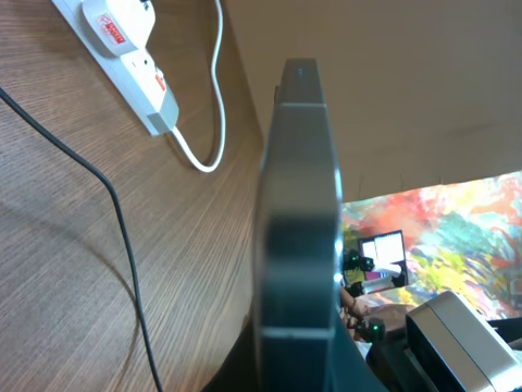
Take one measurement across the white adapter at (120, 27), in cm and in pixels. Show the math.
Physical size ≈ 4.9 cm
Edge pixels: (92, 27), (152, 27)
Apparent size = 152 - 92 = 60 px
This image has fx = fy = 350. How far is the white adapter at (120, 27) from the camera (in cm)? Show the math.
Distance = focal length * physical size / apparent size = 350 * 4.9 / 60 = 28.6 cm
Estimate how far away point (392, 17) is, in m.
0.760
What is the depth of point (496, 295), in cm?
267.0
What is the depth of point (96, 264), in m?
0.285
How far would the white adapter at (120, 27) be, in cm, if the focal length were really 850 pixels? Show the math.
Distance = focal length * physical size / apparent size = 850 * 4.9 / 60 = 69.4 cm
